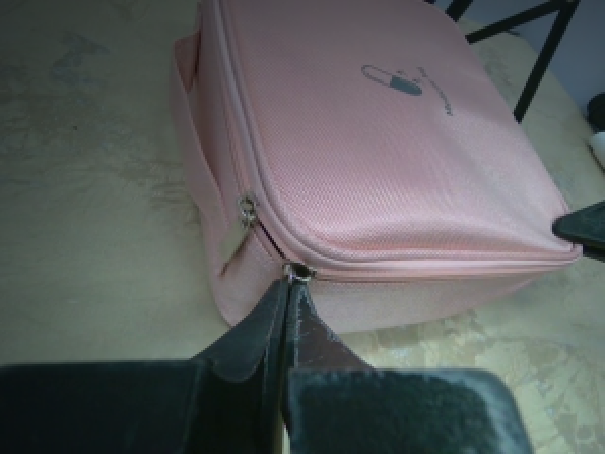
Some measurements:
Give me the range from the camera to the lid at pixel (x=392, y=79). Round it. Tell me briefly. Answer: The camera is 22 centimetres from the lid at pixel (x=392, y=79).
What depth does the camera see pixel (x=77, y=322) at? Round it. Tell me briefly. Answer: Maybe 18 centimetres.
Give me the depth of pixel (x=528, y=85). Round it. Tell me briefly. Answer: The camera is 40 centimetres from pixel (x=528, y=85).
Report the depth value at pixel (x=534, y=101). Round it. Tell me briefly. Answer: Approximately 57 centimetres.
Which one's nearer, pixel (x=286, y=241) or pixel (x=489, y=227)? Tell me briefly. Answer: The nearer one is pixel (x=286, y=241).
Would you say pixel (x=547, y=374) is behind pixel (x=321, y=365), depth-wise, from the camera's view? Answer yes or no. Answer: Yes
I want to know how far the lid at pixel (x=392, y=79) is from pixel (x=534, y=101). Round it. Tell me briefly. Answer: About 48 centimetres, straight-line.
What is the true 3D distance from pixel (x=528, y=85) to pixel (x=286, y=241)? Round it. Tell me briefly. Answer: 39 centimetres or so.
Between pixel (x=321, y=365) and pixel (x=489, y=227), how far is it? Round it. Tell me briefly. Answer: roughly 14 centimetres
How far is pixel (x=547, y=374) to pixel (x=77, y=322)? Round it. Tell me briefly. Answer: It comes to 33 centimetres.
